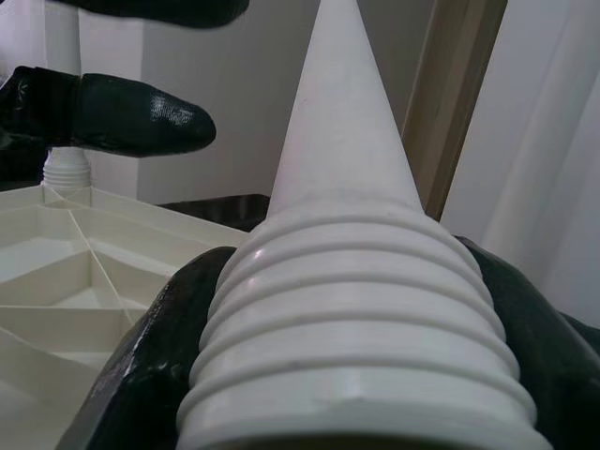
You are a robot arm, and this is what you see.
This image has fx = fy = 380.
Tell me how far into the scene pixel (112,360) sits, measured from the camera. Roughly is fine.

Roughly 6 cm from the viewpoint.

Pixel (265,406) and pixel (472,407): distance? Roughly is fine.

Around 3 cm, point to point.

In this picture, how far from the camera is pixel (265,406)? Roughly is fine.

Looks like 5 cm.

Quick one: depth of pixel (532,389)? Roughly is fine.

Its depth is about 6 cm.

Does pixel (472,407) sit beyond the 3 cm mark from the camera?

yes

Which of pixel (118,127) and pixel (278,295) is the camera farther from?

That would be pixel (118,127).

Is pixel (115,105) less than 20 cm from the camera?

yes

